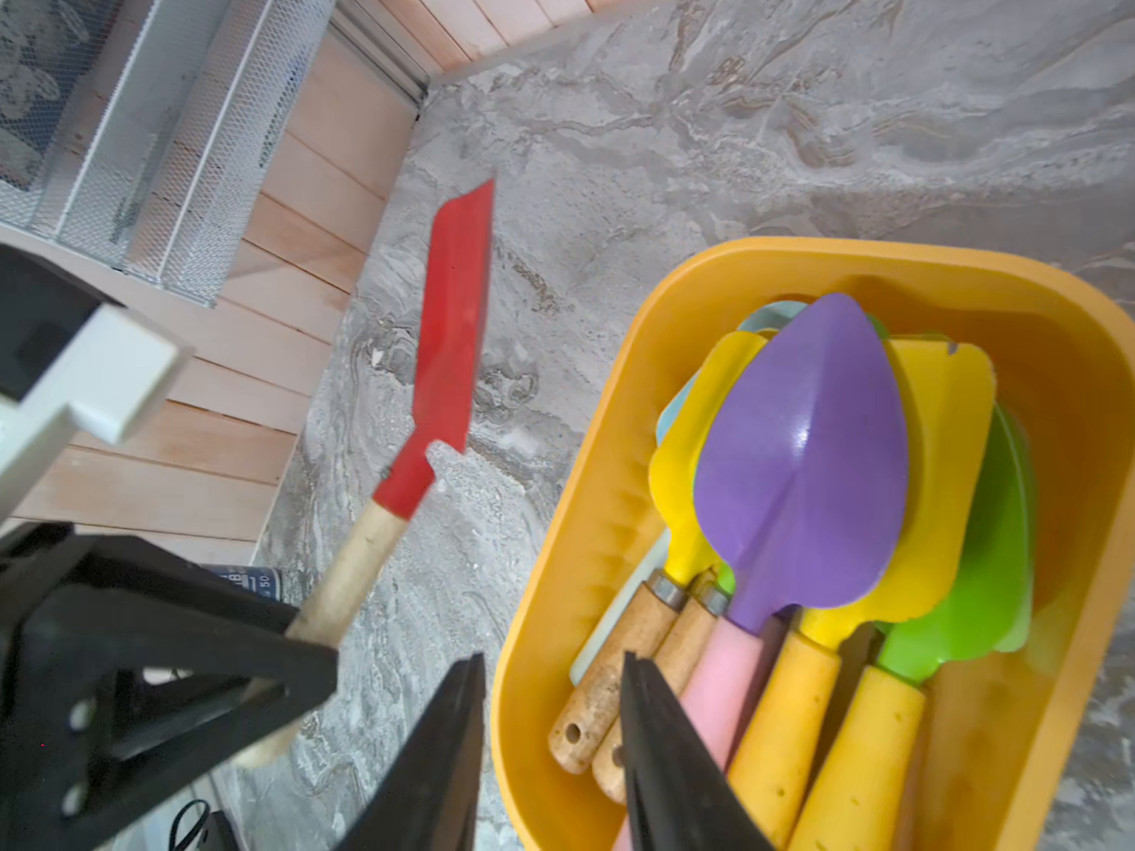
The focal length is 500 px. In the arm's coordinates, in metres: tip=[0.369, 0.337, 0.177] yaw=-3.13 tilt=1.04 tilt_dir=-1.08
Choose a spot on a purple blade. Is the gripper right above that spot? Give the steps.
Purple blade: pixel (803, 465)
Where the gripper would land: (760, 661)
Error right in the image ≈ 0.029 m
Error up in the image ≈ 0.061 m
Image right, in the arm's axes = (cos(yaw), sin(yaw)) = (cos(-3.13), sin(-3.13)) = (-1.000, -0.012)
Image up, in the arm's axes = (-sin(yaw), cos(yaw)) = (0.012, -1.000)
Move = error right * image right + error up * image up = 0.029 * (-1.000, -0.012) + 0.061 * (0.012, -1.000) = (-0.028, -0.061) m
New position = tip + move = (0.369, 0.337) + (-0.028, -0.061) = (0.341, 0.276) m
Length of the move = sqrt((-0.028)^2 + (-0.061)^2) = 0.067 m
Lined up (within 0.02 m)? 0.067 >= 0.02, so no
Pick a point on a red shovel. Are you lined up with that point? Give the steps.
Red shovel: pixel (331, 603)
Where the gripper would land: (760, 661)
Error right in the image ≈ -0.102 m
Error up in the image ≈ 0.016 m
Image right, in the arm's axes = (cos(yaw), sin(yaw)) = (cos(-3.13), sin(-3.13)) = (-1.000, -0.012)
Image up, in the arm's axes = (-sin(yaw), cos(yaw)) = (0.012, -1.000)
Move = error right * image right + error up * image up = -0.102 * (-1.000, -0.012) + 0.016 * (0.012, -1.000) = (0.102, -0.015) m
New position = tip + move = (0.369, 0.337) + (0.102, -0.015) = (0.471, 0.322) m
Length of the move = sqrt(0.102^2 + (-0.015)^2) = 0.103 m
Lined up (within 0.02 m)? 0.103 >= 0.02, so no
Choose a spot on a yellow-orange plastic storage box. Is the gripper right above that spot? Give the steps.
Yellow-orange plastic storage box: pixel (1084, 387)
Where the gripper would land: (760, 661)
Error right in the image ≈ 0.106 m
Error up in the image ≈ 0.073 m
Image right, in the arm's axes = (cos(yaw), sin(yaw)) = (cos(-3.13), sin(-3.13)) = (-1.000, -0.012)
Image up, in the arm's axes = (-sin(yaw), cos(yaw)) = (0.012, -1.000)
Move = error right * image right + error up * image up = 0.106 * (-1.000, -0.012) + 0.073 * (0.012, -1.000) = (-0.105, -0.074) m
New position = tip + move = (0.369, 0.337) + (-0.105, -0.074) = (0.264, 0.263) m
Length of the move = sqrt((-0.105)^2 + (-0.074)^2) = 0.128 m
Lined up (within 0.02 m)? 0.128 >= 0.02, so no
